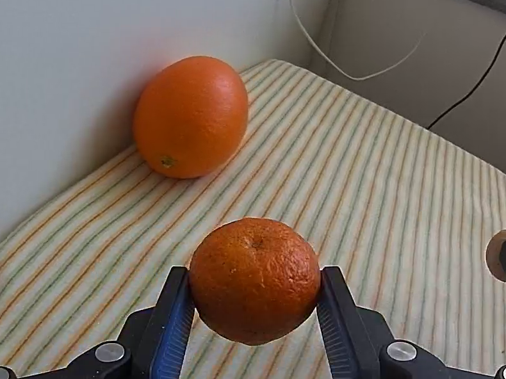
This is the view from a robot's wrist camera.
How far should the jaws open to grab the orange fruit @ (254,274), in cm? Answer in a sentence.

The real width of the orange fruit @ (254,274) is roughly 4 cm.

